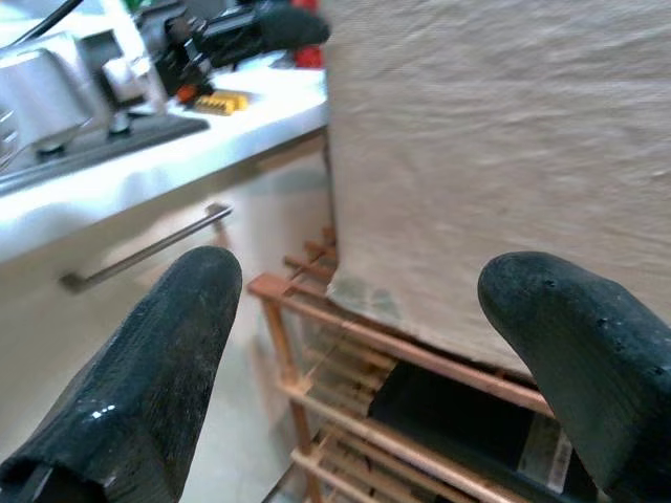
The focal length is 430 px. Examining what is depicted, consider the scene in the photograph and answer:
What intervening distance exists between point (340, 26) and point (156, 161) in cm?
24.5

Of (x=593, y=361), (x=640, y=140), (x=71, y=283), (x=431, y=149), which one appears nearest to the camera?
(x=593, y=361)

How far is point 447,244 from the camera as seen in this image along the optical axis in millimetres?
333

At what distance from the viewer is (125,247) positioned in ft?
1.478

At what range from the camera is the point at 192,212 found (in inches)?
19.96

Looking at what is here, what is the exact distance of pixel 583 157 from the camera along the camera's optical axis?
248mm

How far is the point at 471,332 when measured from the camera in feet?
1.166

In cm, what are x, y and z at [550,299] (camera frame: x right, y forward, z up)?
(4.1, 7.8, -1.0)

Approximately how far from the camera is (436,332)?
37.9 cm

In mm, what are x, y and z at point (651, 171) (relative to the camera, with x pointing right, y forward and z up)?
(176, 231, 40)

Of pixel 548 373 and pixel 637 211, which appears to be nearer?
pixel 548 373

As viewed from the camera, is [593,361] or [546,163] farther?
[546,163]

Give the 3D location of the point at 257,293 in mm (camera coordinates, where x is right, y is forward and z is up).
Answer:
(-94, 519, -61)

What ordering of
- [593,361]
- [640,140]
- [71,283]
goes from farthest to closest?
[71,283], [640,140], [593,361]

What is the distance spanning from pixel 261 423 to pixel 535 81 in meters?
0.694

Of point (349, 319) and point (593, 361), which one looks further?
point (349, 319)

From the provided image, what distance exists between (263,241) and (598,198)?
0.451m

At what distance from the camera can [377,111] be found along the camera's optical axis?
320 mm

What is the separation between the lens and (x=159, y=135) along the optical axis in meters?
0.479

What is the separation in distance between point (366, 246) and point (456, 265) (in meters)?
0.088

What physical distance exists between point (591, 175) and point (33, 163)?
464 millimetres

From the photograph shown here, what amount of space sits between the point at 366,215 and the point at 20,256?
30.8 cm

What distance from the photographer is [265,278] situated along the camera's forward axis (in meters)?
0.528
